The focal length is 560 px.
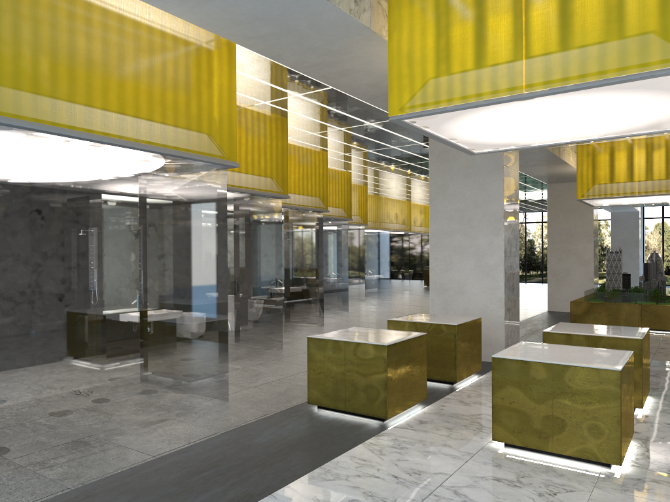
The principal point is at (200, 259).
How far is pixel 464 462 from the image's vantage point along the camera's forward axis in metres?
6.45

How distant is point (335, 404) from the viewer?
8348 mm

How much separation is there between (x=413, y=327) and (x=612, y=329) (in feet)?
10.1

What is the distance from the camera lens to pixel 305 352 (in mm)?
13772

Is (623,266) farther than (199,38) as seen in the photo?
Yes

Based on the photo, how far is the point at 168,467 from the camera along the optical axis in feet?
20.8

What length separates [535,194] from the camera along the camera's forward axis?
3268 cm

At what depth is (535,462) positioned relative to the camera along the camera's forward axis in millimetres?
6444

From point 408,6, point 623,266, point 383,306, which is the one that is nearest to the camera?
point 408,6

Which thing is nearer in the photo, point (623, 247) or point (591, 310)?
point (591, 310)

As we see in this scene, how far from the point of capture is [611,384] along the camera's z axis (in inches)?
240

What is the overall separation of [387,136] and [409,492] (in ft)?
42.0

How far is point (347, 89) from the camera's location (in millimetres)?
9943

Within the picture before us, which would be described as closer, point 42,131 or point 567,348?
point 42,131

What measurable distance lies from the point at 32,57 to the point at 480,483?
6735mm

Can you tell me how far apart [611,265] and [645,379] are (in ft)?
43.5

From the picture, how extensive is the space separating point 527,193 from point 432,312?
23.8 metres

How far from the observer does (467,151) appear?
30.5 ft

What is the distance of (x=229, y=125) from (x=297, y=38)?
73.4 inches

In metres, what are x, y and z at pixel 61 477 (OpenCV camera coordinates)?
(-1.51, 2.37, 6.07)

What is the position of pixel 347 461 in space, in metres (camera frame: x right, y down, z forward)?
(1.71, 2.35, 6.51)

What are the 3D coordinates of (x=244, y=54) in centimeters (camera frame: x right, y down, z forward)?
(80, -356, 969)

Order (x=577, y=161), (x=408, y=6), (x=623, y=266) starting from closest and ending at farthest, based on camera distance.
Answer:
(x=408, y=6), (x=577, y=161), (x=623, y=266)
